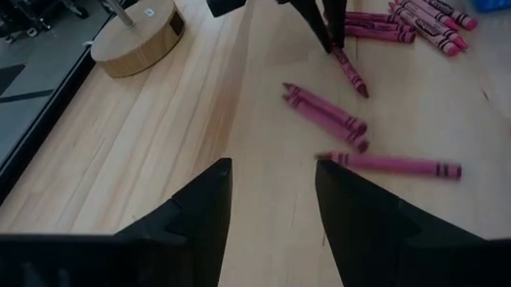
Input: If the camera pans left, does the maroon crayon seen at 445,170 leave the frame later or earlier than whatever is at the centre right now?
(A) later
(B) earlier
Output: (B)
Input: Scanning this photo from top to bottom, which of the maroon crayon seen at 445,170 or the magenta crayon seen at 464,20 do you reach last?
(A) the magenta crayon
(B) the maroon crayon
Output: (B)
Input: Does dragging the magenta crayon seen at 464,20 leftward take it away from the middle of the image?
(A) no
(B) yes
Output: (A)
